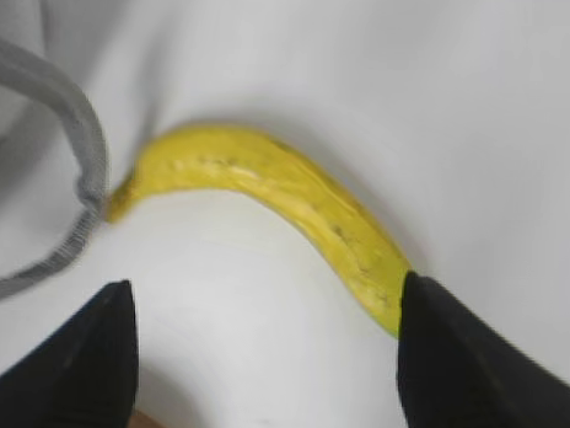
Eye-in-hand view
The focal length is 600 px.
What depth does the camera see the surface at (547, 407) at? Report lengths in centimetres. 7.7 centimetres
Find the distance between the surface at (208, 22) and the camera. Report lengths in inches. 14.5 inches
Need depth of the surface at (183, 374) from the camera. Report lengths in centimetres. 36.5 centimetres
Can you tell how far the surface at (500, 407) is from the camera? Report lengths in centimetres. 7.7 centimetres
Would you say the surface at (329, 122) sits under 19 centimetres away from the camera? No
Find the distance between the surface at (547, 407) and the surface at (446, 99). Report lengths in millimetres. 279 millimetres
